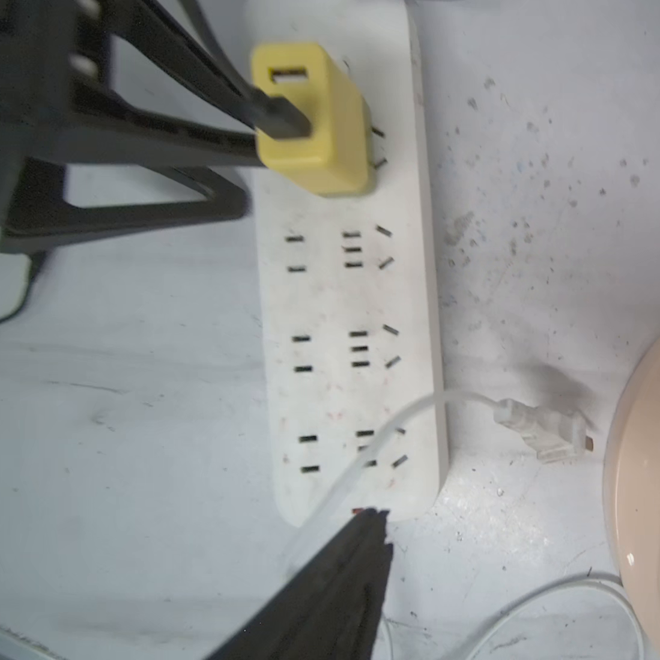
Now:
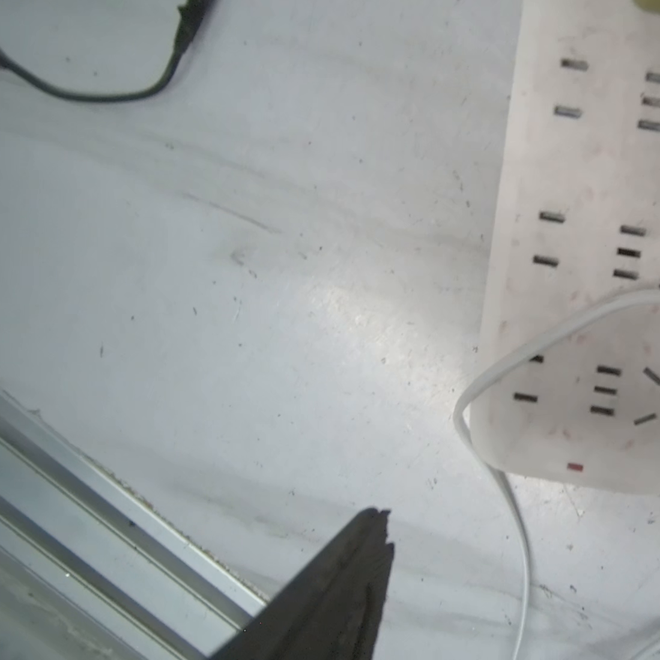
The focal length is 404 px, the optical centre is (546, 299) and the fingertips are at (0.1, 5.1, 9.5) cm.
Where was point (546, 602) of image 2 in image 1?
[395, 633]
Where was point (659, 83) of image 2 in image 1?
[352, 238]
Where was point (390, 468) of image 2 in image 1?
[245, 555]
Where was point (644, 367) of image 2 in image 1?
[389, 424]
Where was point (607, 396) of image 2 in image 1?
[368, 452]
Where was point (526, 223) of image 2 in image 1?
[284, 347]
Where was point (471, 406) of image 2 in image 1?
[273, 486]
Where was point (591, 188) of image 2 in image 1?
[323, 313]
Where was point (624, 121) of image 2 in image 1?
[335, 265]
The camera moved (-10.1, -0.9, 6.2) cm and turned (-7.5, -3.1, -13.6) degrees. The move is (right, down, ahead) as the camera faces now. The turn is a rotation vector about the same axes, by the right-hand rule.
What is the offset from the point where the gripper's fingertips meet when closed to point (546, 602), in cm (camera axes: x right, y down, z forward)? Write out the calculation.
Same point in image 1: (395, 633)
Lens distortion: small
With the camera's turn undone = (395, 633) rotated by (7.5, 3.1, 13.6) degrees = (371, 511)
Shift in x = 371 - 546 = -175 px
Pixels from centre = 371 - 546 = -175 px
Depth = (focal length * move right - pixels from centre * move ahead) / shift = (404 * (-10.1) - (-175) * 6.2) / (-175) = (-4080.4 - (-1085)) / (-175) = -2995.4 / (-175) = 17.1 cm
Right of the camera ~ 0.0 cm
Down from the camera ~ 12.0 cm
Offset = (right, down, depth) - fingertips = (0.0, 12.0, 17.1) - (0.1, 5.1, 9.5) = (-0.1, 6.9, 7.6) cm
Between the fingers? no
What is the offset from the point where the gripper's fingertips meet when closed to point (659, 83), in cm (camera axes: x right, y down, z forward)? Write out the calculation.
Same point in image 1: (352, 238)
Lens distortion: small
With the camera's turn undone = (352, 238) rotated by (7.5, 3.1, 13.6) degrees = (398, 143)
Shift in x = 398 - 659 = -261 px
Pixels from centre = 398 - 546 = -148 px
Depth = (focal length * move right - pixels from centre * move ahead) / shift = (404 * (-10.1) - (-148) * 6.2) / (-261) = (-4080.4 - (-917.6)) / (-261) = -3162.8 / (-261) = 12.1 cm
Right of the camera ~ 3.4 cm
Down from the camera ~ -6.0 cm
Offset = (right, down, depth) - fingertips = (3.4, -6.0, 12.1) - (0.1, 5.1, 9.5) = (3.3, -11.1, 2.6) cm
Between the fingers? no
